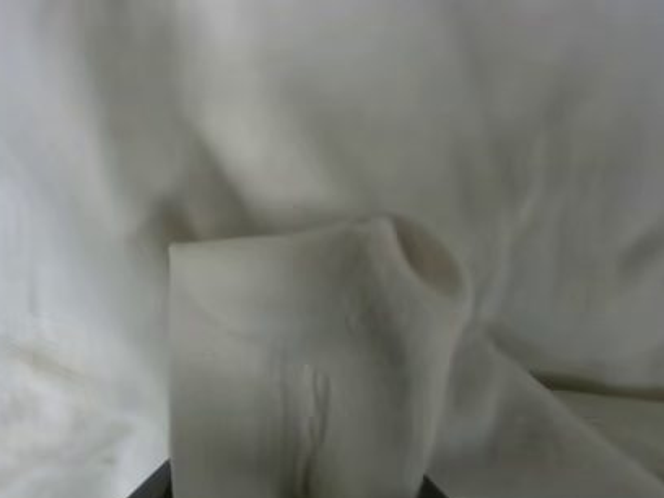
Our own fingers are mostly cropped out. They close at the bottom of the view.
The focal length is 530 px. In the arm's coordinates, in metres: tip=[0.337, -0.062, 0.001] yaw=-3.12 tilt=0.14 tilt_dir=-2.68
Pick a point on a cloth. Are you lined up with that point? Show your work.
Cloth: at (20, 139)
Going straight down, the gripper lands at: (289, 481)
Gap right in the image ~ -0.040 m
Gap up in the image ~ 0.059 m
Image right, in the arm's axes = (cos(yaw), sin(yaw)) = (cos(-3.12), sin(-3.12)) = (-1.000, -0.022)
Image up, in the arm's axes = (-sin(yaw), cos(yaw)) = (0.022, -1.000)
Move = gap right * image right + gap up * image up = -0.040 * (-1.000, -0.022) + 0.059 * (0.022, -1.000) = (0.041, -0.058) m
Goal = tip + move = (0.337, -0.062) + (0.041, -0.058) = (0.378, -0.120) m
Length of the move = sqrt(0.041**2 + (-0.058)**2) = 0.071 m
Lined up (within 0.02 m)? 0.071 >= 0.02, so no
